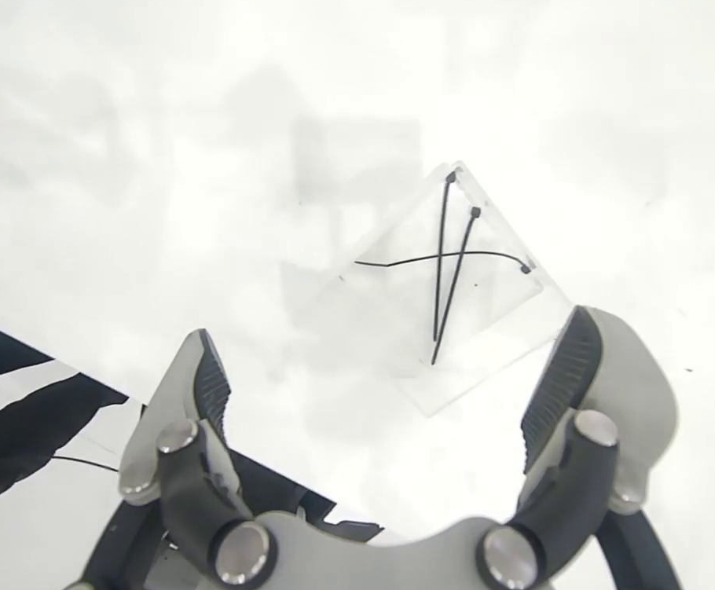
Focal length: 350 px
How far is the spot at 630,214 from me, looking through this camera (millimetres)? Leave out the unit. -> 170
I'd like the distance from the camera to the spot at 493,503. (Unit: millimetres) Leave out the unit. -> 247
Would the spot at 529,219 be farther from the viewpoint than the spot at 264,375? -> Nope.
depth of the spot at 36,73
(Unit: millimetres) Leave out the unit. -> 199
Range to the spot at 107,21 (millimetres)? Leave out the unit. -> 185
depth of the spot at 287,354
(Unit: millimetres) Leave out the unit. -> 232
